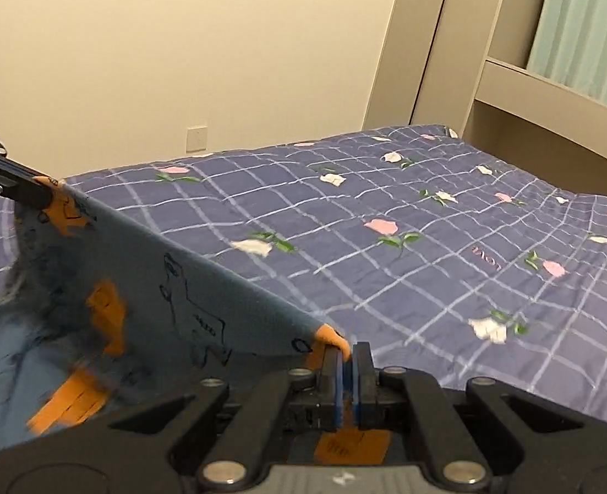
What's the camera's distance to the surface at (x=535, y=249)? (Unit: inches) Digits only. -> 25
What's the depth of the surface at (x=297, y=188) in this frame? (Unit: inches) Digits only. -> 26
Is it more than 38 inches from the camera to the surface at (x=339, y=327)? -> No
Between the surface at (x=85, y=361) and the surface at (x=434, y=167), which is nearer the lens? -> surface at (x=85, y=361)
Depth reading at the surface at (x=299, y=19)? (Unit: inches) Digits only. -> 59
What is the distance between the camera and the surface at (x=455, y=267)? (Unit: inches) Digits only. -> 21
